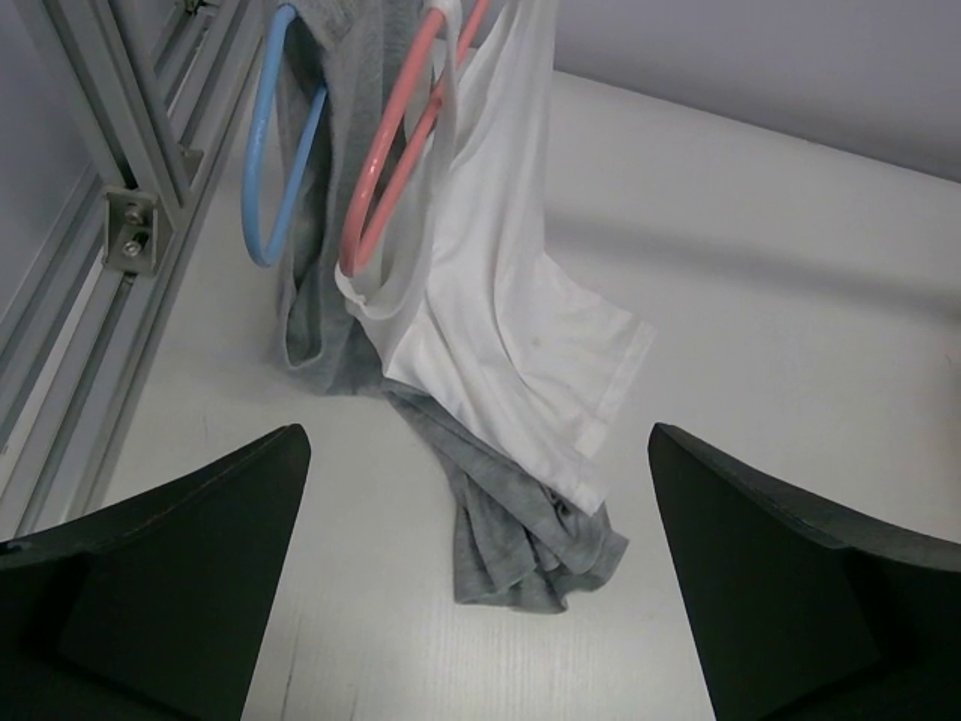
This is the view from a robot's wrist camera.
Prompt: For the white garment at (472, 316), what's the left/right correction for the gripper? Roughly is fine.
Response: left by 8 mm

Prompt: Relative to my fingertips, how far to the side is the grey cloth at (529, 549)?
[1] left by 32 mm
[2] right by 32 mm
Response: [2] right by 32 mm

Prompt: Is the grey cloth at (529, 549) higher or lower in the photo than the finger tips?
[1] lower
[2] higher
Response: [1] lower

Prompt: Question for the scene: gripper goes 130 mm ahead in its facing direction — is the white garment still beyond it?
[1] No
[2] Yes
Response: [2] Yes

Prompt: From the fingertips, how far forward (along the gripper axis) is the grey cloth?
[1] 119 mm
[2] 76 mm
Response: [2] 76 mm

